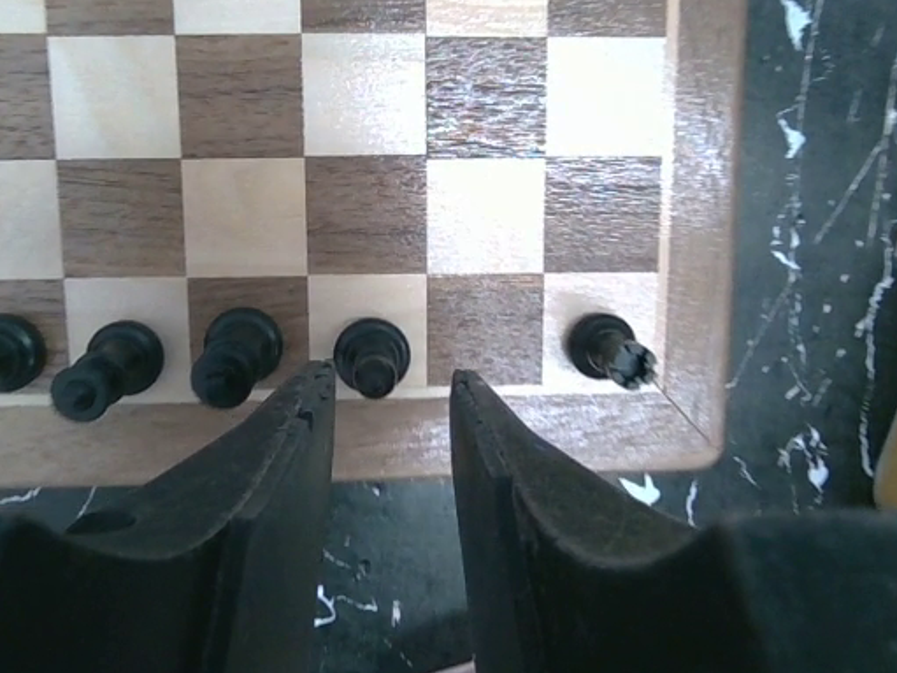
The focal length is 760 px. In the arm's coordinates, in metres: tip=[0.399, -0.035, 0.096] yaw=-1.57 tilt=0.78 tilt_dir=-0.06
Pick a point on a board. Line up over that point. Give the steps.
Board: at (76, 118)
Where the gripper would land: (379, 347)
Offset right in the picture ≈ -0.075 m
Offset up in the picture ≈ 0.056 m
Picture right, in the arm's axes = (cos(yaw), sin(yaw)) = (cos(-1.57), sin(-1.57)) = (0.001, -1.000)
Picture up, in the arm's axes = (-sin(yaw), cos(yaw)) = (1.000, 0.001)
Move = offset right × picture right + offset up × picture up = -0.075 × (0.001, -1.000) + 0.056 × (1.000, 0.001) = (0.056, 0.075) m
New position = tip + move = (0.399, -0.035) + (0.056, 0.075) = (0.455, 0.040) m
Length of the move = √(0.056² + 0.075²) = 0.094 m
Lined up to begin with (within 0.02 m)? 0.094 ≥ 0.02, so no
